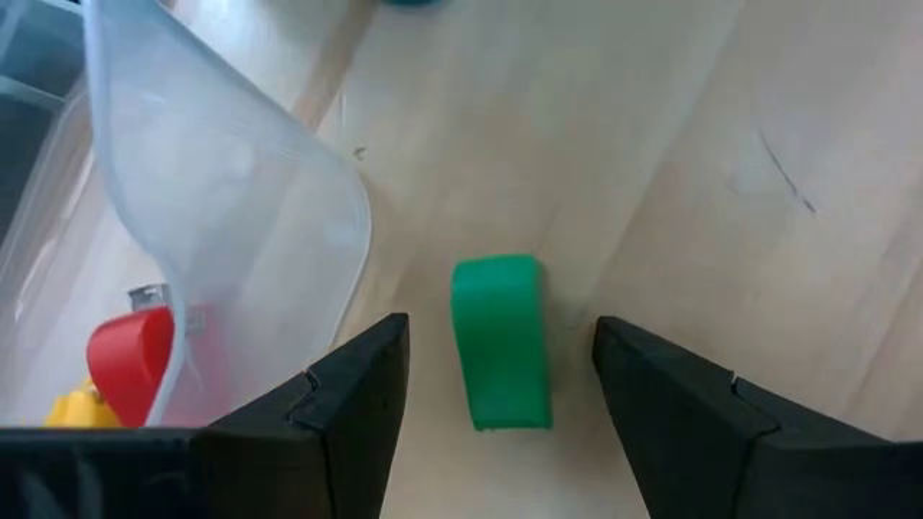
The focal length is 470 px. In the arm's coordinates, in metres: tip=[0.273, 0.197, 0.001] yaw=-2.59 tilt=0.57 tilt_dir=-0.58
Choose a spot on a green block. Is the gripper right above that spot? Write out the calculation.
Green block: at (501, 342)
Where the gripper would land: (508, 345)
Gap right in the picture ≈ 0.003 m
Gap up in the picture ≈ 0.001 m
Picture right, in the arm's axes = (cos(yaw), sin(yaw)) = (cos(-2.59), sin(-2.59)) = (-0.852, -0.524)
Picture up, in the arm's axes = (-sin(yaw), cos(yaw)) = (0.524, -0.852)
Move = gap right × picture right + gap up × picture up = 0.003 × (-0.852, -0.524) + 0.001 × (0.524, -0.852) = (-0.002, -0.002) m
Target = tip + move = (0.273, 0.197) + (-0.002, -0.002) = (0.271, 0.195) m
Length of the move = √((-0.002)² + (-0.002)²) = 0.003 m
Lined up (within 0.02 m)? 0.003 < 0.02, so yes
